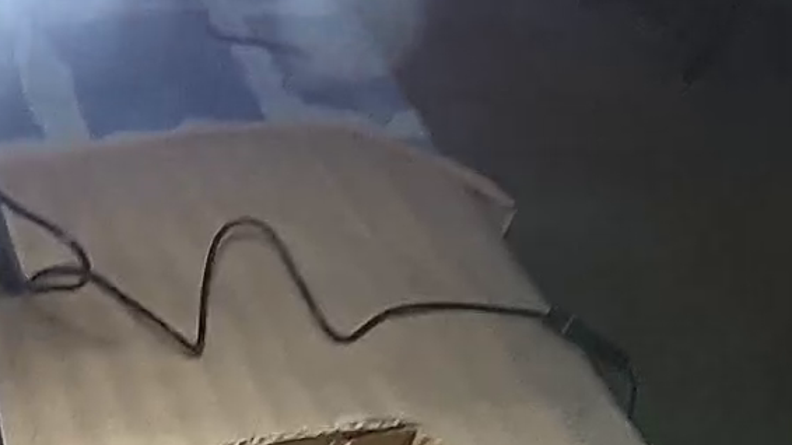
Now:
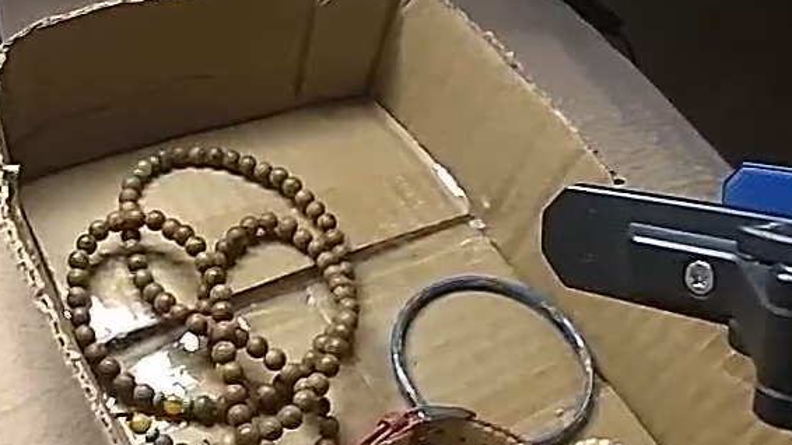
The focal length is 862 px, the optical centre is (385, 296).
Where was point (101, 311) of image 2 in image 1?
out of view
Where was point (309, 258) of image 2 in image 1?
out of view
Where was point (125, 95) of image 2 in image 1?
out of view
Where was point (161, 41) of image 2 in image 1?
out of view
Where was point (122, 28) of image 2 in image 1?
out of view
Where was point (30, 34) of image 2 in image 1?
out of view
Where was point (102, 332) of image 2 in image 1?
out of view
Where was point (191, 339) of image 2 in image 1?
out of view
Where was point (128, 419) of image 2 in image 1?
out of view
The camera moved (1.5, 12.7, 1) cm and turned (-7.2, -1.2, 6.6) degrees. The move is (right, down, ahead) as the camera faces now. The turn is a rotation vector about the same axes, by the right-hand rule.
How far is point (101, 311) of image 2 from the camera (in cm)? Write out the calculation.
In image 1: out of view, so can't triangulate
Estimated depth: about 25.6 cm
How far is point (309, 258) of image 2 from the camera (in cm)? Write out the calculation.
In image 1: out of view, so can't triangulate
Estimated depth: about 28.9 cm
